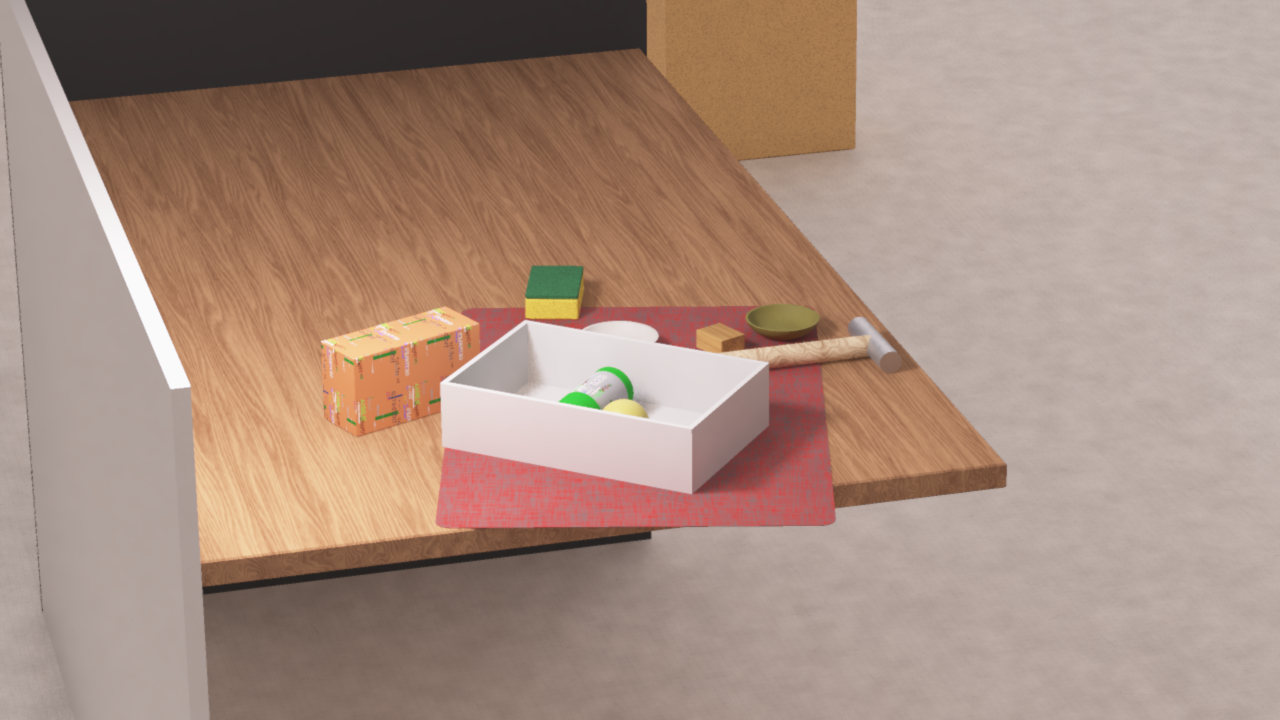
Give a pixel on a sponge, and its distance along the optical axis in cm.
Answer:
[554, 292], 461.9 cm

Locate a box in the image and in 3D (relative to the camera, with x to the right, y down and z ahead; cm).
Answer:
[394,369], at (-26.9, 1.0, 431.7)

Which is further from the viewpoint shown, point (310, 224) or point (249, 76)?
point (249, 76)

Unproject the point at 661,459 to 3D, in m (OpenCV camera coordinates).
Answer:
(0.023, 0.105, 4.167)

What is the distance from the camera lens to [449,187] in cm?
505.0

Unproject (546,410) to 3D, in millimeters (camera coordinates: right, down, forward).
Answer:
(-100, 54, 4210)

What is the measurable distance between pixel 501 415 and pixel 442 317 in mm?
197

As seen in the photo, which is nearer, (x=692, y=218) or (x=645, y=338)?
(x=645, y=338)

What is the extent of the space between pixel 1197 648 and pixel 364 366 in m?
1.69

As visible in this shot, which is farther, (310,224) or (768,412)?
(310,224)

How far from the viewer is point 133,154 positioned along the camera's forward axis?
5178 millimetres

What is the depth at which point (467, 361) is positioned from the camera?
4377 mm

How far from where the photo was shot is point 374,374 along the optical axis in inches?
169.38

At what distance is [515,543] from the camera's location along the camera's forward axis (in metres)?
4.11

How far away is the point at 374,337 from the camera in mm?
4335

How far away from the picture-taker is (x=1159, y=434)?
621.1cm

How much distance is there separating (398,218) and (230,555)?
3.250 feet

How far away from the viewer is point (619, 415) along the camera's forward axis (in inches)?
164.27

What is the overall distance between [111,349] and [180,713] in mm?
476
